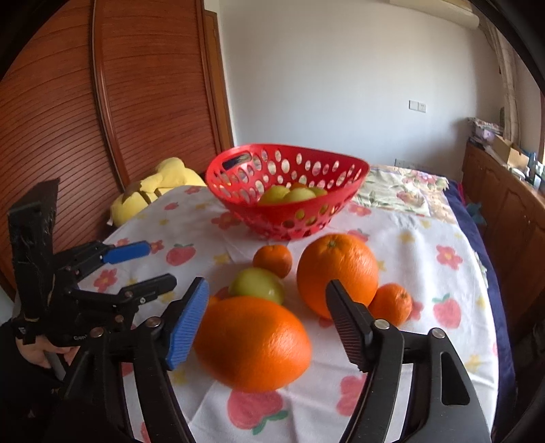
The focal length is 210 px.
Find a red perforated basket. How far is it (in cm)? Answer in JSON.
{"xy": [241, 172], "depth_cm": 37.6}
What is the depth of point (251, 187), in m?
0.382
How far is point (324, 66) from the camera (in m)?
1.441
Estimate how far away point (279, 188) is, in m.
0.306
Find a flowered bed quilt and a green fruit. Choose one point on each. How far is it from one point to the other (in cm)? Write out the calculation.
Flowered bed quilt: pixel (424, 254), depth ≈ 24.1 cm
Green fruit: pixel (256, 282), depth ≈ 19.0 cm
Gap in the image plane ≈ 24.0 cm
Depth gap = 24.1 - 19.0 = 5.1 cm
Distance = √(gap in the image plane² + depth gap²) = √(24.0² + 5.1²) = 24.5 cm
